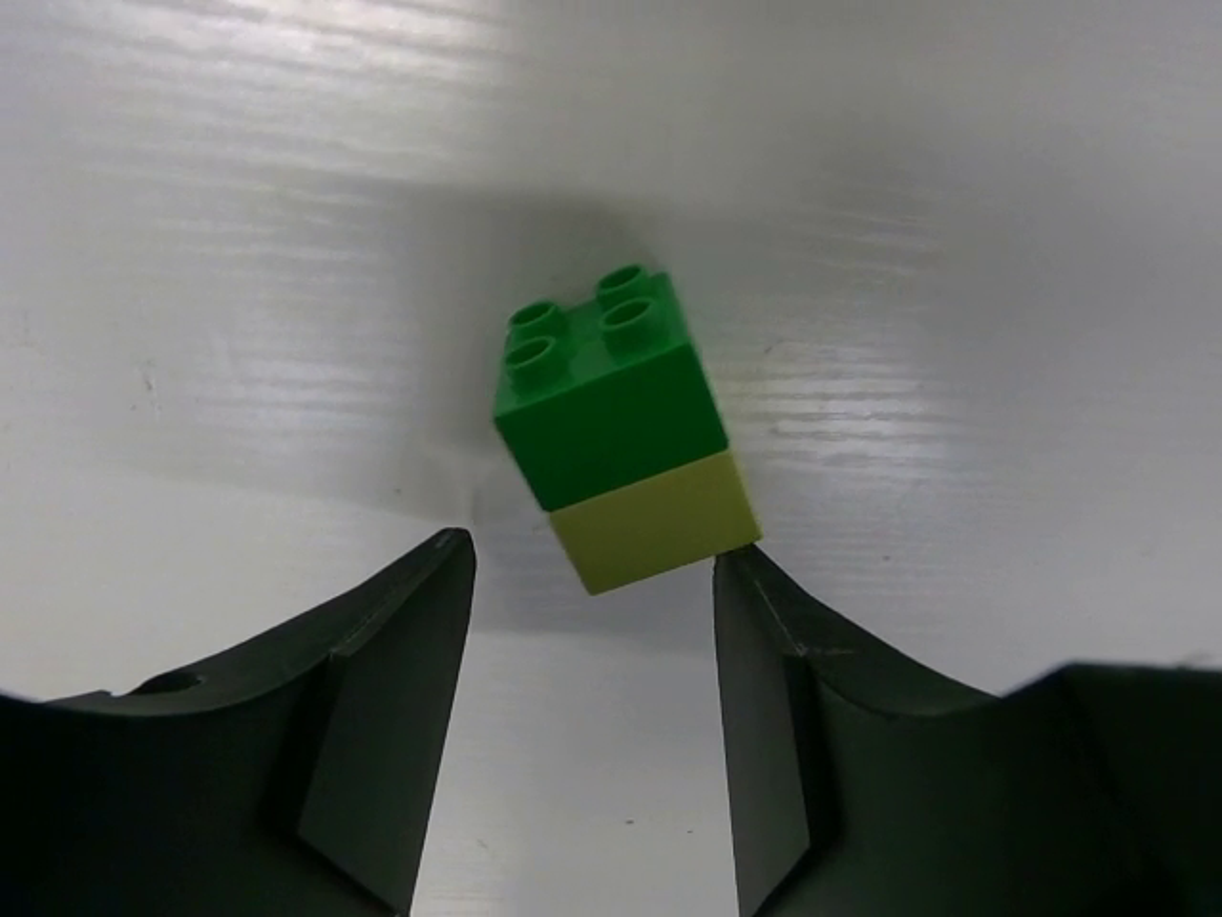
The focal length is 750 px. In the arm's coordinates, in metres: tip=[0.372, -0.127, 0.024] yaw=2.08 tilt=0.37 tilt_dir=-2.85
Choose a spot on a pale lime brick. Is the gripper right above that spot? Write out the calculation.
Pale lime brick: pixel (657, 524)
Spot straight below the gripper: (578, 520)
Gap right in the image ≈ 0.012 m
Gap up in the image ≈ 0.022 m
Image right, in the arm's axes = (cos(yaw), sin(yaw)) = (cos(2.08), sin(2.08)) = (-0.487, 0.873)
Image up, in the arm's axes = (-sin(yaw), cos(yaw)) = (-0.873, -0.487)
Move = gap right × image right + gap up × image up = 0.012 × (-0.487, 0.873) + 0.022 × (-0.873, -0.487) = (-0.025, 0.000) m
New position = tip + move = (0.372, -0.127) + (-0.025, 0.000) = (0.347, -0.127) m
Distance to move = √((-0.025)² + 0.000²) = 0.025 m
Lined up (within 0.02 m)? 0.025 ≥ 0.02, so no
